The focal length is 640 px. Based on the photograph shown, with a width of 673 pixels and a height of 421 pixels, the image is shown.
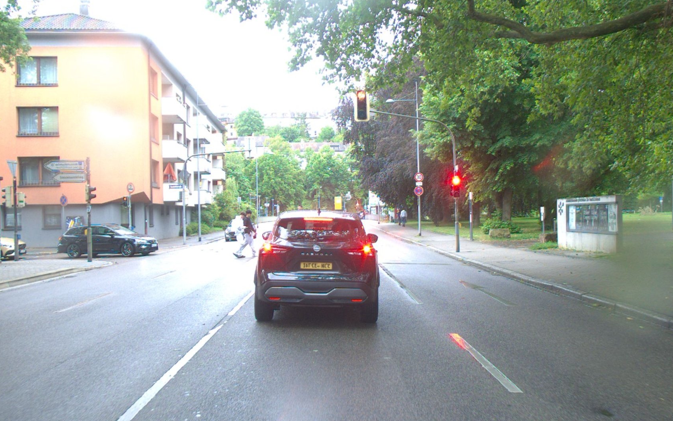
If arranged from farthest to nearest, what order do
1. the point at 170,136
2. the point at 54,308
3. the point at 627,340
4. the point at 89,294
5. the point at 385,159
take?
1. the point at 385,159
2. the point at 170,136
3. the point at 89,294
4. the point at 54,308
5. the point at 627,340

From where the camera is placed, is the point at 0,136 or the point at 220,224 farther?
the point at 220,224

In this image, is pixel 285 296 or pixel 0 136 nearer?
pixel 285 296

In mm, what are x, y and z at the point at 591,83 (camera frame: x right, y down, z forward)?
(6999, -3316, 17546)

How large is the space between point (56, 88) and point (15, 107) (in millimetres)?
2534

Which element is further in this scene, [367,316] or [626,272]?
[626,272]

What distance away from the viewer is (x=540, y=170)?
37278 millimetres

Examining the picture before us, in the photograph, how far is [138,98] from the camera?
3763 centimetres

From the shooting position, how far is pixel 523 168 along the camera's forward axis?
37608mm

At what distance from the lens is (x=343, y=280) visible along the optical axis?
28.6 ft

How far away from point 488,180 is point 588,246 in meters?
15.7

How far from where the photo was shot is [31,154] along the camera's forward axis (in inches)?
1461

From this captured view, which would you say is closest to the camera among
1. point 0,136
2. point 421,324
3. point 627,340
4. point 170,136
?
point 627,340

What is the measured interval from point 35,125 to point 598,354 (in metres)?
37.5

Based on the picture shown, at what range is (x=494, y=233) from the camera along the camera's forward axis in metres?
33.9

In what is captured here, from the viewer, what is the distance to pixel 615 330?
29.7 feet

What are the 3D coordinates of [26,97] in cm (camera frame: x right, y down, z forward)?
(-1790, -622, 3709)

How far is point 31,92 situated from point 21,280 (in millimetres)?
24232

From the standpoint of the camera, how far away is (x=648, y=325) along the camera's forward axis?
30.7 feet

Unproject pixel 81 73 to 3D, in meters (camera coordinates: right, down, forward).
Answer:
(-14.89, -7.57, 37.44)

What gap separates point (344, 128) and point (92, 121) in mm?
34271

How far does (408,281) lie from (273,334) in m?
7.63

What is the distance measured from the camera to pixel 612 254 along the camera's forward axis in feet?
61.0
